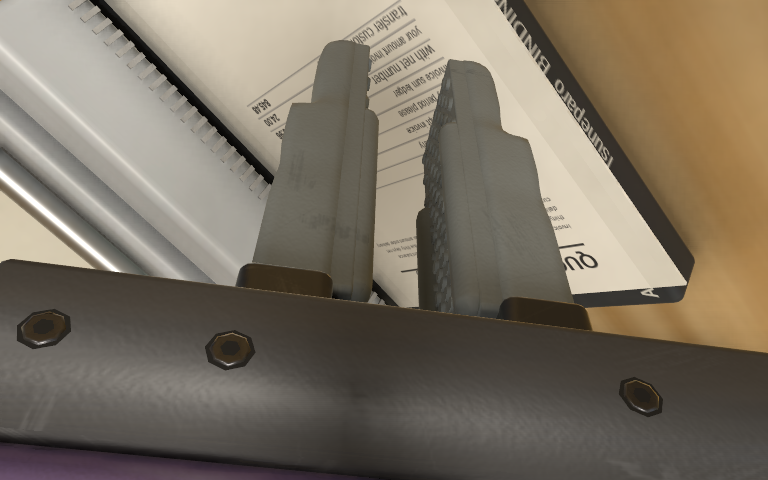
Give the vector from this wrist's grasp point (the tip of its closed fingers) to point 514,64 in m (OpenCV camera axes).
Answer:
(0.048, -0.036, 0.096)

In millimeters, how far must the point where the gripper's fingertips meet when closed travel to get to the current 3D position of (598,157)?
139

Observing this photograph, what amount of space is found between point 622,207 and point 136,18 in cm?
27.8

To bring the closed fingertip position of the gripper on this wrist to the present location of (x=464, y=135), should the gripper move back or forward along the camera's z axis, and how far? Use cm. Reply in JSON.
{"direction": "back", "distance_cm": 3.2}

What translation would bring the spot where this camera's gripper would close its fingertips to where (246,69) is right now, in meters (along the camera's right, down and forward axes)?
(-0.077, -0.059, 0.184)

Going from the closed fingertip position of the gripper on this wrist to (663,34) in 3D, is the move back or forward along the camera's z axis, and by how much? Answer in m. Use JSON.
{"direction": "forward", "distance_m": 0.095}

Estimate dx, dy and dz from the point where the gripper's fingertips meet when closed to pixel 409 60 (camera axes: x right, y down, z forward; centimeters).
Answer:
(0.8, -4.6, 12.2)

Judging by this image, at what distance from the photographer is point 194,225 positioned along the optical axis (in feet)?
1.18

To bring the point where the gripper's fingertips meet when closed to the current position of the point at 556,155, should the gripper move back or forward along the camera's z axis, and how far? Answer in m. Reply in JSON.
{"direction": "forward", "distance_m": 0.120}

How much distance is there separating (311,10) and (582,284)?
0.19 metres

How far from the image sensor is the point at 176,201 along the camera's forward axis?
35.6 cm

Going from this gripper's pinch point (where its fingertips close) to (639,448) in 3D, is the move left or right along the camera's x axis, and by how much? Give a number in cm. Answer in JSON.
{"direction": "right", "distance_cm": 2.2}

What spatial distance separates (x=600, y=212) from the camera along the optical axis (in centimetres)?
28.2

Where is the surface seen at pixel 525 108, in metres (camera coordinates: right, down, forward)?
(0.059, -0.055, 0.259)

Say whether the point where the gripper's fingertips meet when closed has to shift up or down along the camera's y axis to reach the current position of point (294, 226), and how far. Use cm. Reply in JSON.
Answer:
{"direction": "down", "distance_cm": 3.1}

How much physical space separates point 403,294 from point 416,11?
0.23 m

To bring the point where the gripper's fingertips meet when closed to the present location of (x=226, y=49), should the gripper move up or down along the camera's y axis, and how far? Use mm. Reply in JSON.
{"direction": "up", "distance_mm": 68}

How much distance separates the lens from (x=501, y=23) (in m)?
0.23

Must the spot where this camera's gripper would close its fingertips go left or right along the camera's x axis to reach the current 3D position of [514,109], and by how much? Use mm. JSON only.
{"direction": "right", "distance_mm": 51}

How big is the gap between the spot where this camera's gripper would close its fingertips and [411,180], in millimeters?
185
